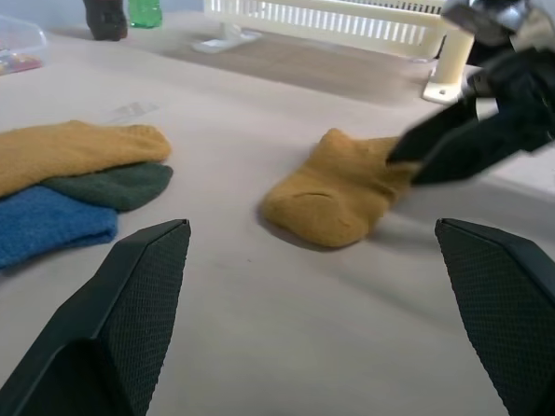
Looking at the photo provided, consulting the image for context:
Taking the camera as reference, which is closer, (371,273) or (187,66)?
(371,273)

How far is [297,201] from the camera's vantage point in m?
0.23

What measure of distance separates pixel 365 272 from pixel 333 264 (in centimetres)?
1.7

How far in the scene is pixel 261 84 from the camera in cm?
44.4

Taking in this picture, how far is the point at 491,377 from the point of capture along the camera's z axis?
77 mm

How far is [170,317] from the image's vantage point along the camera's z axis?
0.09 meters

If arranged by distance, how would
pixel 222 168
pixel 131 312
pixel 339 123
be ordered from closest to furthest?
1. pixel 131 312
2. pixel 222 168
3. pixel 339 123

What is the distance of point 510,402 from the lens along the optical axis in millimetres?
70

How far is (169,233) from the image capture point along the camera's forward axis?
0.289ft

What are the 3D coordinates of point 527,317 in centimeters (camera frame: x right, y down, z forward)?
(4.5, 2.0, 6.5)

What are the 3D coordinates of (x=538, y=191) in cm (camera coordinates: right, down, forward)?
(20.2, -1.3, 27.9)

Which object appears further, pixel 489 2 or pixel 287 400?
pixel 489 2

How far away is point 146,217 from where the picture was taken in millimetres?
224

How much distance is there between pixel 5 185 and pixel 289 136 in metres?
0.21

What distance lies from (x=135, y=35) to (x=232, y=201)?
19.97 inches

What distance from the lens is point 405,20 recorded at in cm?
38.9

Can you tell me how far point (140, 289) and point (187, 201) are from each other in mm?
175

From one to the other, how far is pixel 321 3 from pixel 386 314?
0.37 metres

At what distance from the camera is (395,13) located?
0.39 meters

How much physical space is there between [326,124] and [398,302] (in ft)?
0.72

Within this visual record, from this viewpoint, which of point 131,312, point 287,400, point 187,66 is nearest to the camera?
point 131,312

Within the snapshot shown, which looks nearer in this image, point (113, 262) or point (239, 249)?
point (113, 262)

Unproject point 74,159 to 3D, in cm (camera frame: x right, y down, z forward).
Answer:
(-12.8, -3.1, 23.1)
